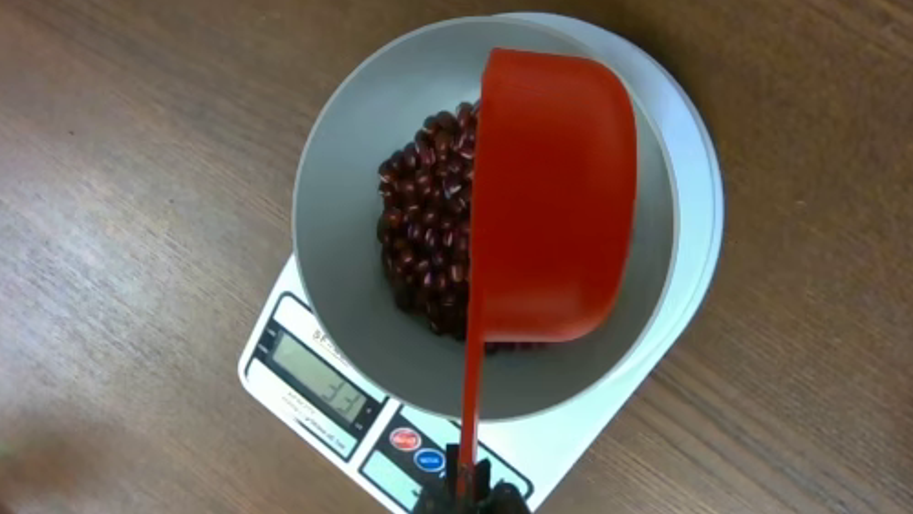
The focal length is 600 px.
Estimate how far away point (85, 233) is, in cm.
32.6
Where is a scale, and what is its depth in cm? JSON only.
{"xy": [379, 438], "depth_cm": 27.1}
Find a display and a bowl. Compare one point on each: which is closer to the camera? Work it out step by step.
Display: pixel (322, 379), depth: about 27.5 cm
Bowl: pixel (419, 75), depth: about 19.0 cm
Compare the depths: 19.0 < 27.5
Closer to the camera: bowl
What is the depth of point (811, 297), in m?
0.232
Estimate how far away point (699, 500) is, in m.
0.253
